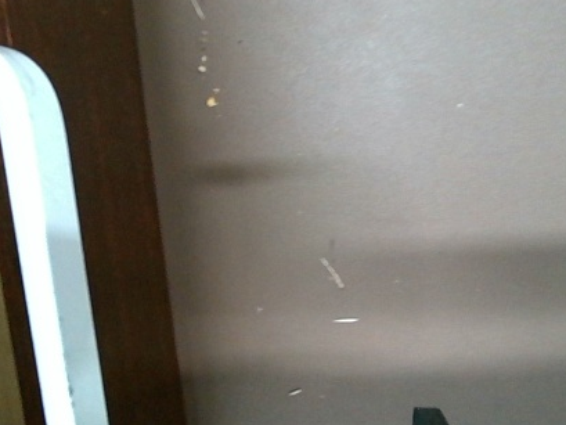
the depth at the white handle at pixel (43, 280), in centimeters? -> approximately 12.2 cm
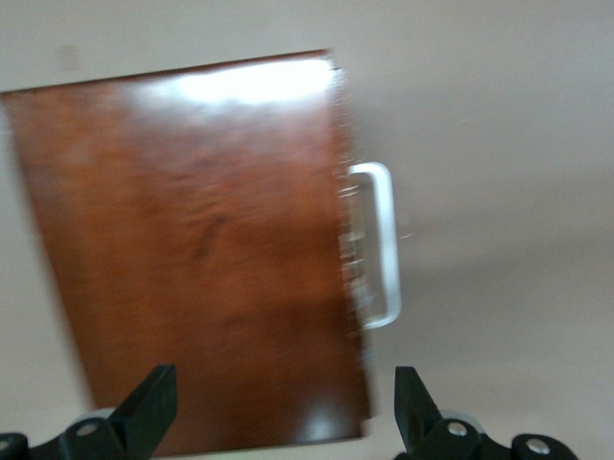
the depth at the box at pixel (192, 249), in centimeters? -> approximately 30.7 cm
